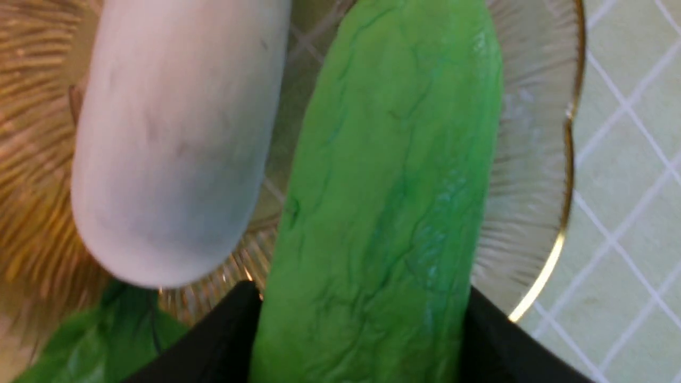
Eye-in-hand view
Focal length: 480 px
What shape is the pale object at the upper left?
It is oblong with a rounded end.
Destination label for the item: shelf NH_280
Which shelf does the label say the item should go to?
The item should go to shelf NH_280.
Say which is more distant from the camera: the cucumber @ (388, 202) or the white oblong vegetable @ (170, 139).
the white oblong vegetable
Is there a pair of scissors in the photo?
No, there are no scissors in view.
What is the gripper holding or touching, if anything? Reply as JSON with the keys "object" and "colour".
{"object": "long bumpy cucumber-like item", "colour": "green"}
